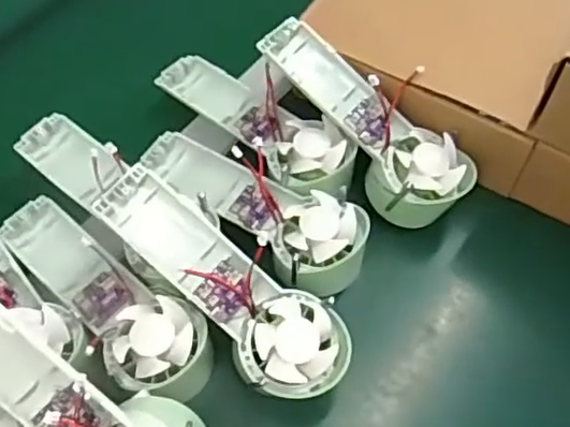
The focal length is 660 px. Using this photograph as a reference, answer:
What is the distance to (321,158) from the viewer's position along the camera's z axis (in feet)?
1.511

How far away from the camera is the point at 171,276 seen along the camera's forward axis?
396mm

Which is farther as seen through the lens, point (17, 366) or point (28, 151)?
point (28, 151)

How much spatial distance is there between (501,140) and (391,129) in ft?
0.268

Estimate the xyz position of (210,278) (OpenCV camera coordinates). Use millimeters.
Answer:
(-44, 39, 396)

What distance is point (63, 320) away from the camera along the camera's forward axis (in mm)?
407

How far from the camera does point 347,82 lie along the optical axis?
477 millimetres

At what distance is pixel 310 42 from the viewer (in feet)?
1.579

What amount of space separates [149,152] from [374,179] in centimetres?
16.4

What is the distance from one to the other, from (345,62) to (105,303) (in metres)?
0.235

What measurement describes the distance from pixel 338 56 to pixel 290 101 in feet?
0.258

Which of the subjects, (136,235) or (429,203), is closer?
(136,235)

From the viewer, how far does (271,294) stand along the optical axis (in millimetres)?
409

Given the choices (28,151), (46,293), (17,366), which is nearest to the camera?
(17,366)

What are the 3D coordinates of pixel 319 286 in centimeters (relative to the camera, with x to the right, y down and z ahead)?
(2.4, 5.0, 45.2)

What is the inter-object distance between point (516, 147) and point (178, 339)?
0.898ft

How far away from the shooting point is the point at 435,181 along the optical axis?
17.63 inches

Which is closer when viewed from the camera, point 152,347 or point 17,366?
point 17,366

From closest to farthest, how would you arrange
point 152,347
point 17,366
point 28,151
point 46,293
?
1. point 17,366
2. point 152,347
3. point 46,293
4. point 28,151

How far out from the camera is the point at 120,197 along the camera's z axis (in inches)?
15.87

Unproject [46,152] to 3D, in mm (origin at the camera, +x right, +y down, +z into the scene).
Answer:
(-172, -44, 485)

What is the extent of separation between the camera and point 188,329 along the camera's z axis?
1.285 feet

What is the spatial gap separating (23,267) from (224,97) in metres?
0.203
